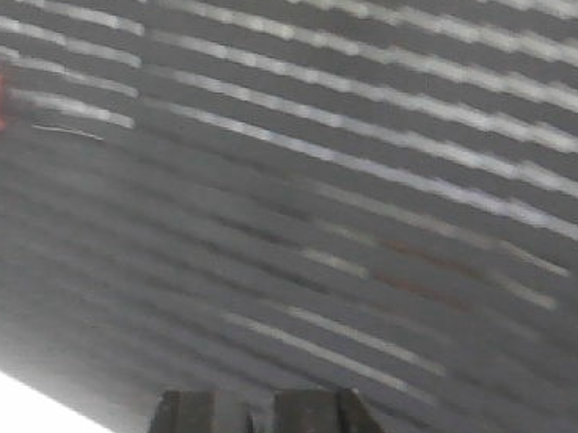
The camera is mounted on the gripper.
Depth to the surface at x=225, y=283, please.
37.9 cm.
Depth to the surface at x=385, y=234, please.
33.9 cm.
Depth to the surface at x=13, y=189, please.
41.9 cm.
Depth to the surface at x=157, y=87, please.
36.4 cm.
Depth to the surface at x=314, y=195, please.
34.7 cm.
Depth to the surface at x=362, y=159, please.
33.4 cm.
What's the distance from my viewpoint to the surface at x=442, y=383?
34.7 cm.
